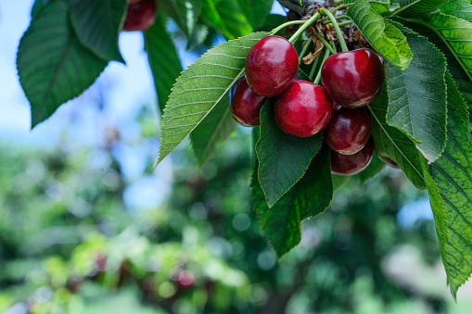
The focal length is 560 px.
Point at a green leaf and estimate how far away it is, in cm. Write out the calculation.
Location: (419, 96)
Opposite edges: (412, 31), (430, 161)
Span in pixels = √((430 - 412)² + (161 - 31)²) = 131 px
Actual span ≈ 5.1 cm
Distance from the camera = focal length · actual span / span in pixels = 560 · 5.1 / 131 = 21.8 cm
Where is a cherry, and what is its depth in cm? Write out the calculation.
Location: (271, 66)
Opposite edges: (261, 94), (281, 37)
Span in pixels = √((281 - 261)² + (94 - 37)²) = 60 px
Actual span ≈ 2.5 cm
Distance from the camera = focal length · actual span / span in pixels = 560 · 2.5 / 60 = 23.3 cm
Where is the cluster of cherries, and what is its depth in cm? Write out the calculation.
Location: (313, 99)
Opposite edges: (247, 69), (395, 164)
Span in pixels = √((395 - 247)² + (164 - 69)²) = 176 px
Actual span ≈ 7.5 cm
Distance from the camera = focal length · actual span / span in pixels = 560 · 7.5 / 176 = 23.9 cm
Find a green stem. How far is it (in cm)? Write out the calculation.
Location: (336, 29)
Opposite edges: (324, 7), (347, 50)
Span in pixels = √((347 - 324)² + (50 - 7)²) = 49 px
Actual span ≈ 2.2 cm
Distance from the camera = focal length · actual span / span in pixels = 560 · 2.2 / 49 = 25.1 cm
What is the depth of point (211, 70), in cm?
24.3
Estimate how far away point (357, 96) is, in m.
0.234
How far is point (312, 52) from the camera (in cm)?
27.1
